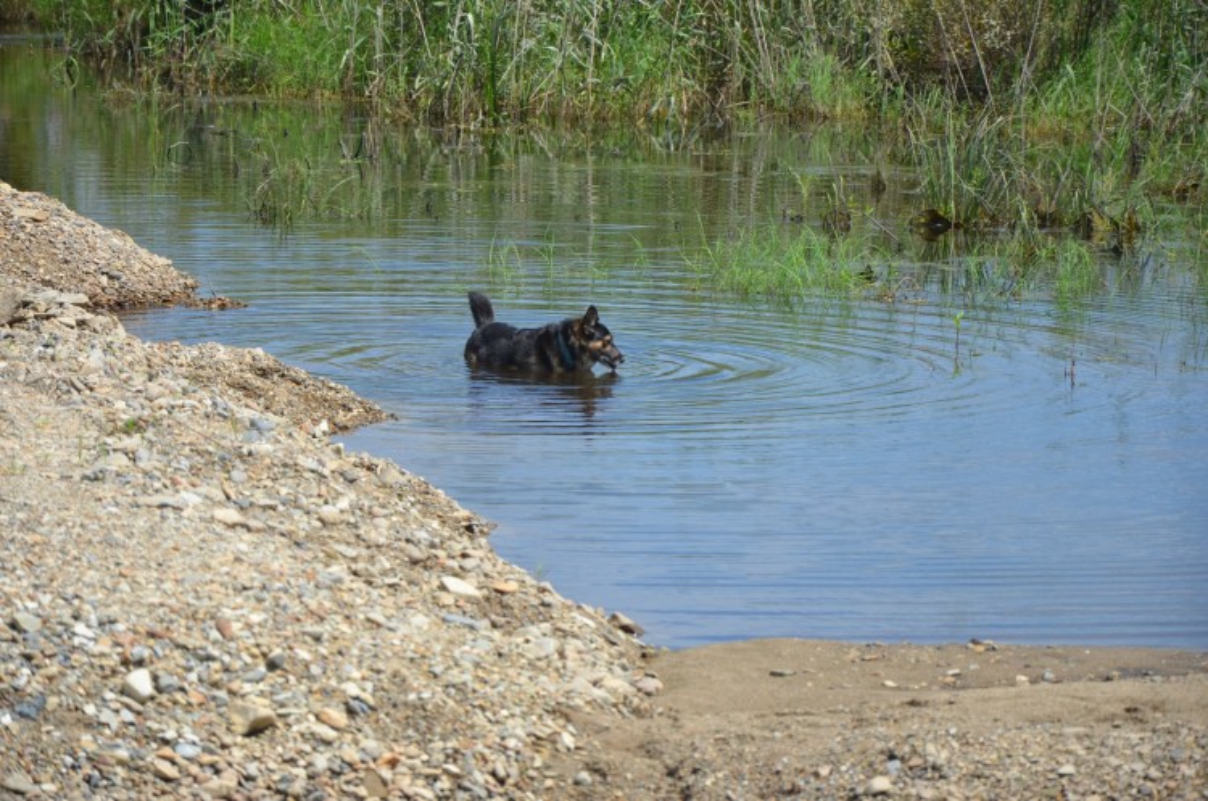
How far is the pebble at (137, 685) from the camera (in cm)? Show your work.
Opposite edges: (139, 668), (139, 702)
Physical span ≈ 10.4 cm
Span in pixels = 702 - 668 = 34 px
Focal length ≈ 3630 px
Distance from the camera = focal length * physical span / span in pixels = 3630 * 10.4 / 34 = 1110.4 cm
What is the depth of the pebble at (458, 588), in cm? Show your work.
Opposite edges: (440, 581), (481, 594)
Physical span ≈ 15.9 cm
Span in pixels = sqrt((481 - 440)^2 + (594 - 581)^2) = 43 px
Distance from the camera = focal length * physical span / span in pixels = 3630 * 15.9 / 43 = 1342.3 cm
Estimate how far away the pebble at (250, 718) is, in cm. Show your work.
Opposite edges: (228, 717), (277, 717)
Physical span ≈ 14.5 cm
Span in pixels = 277 - 228 = 49 px
Distance from the camera = focal length * physical span / span in pixels = 3630 * 14.5 / 49 = 1074.2 cm
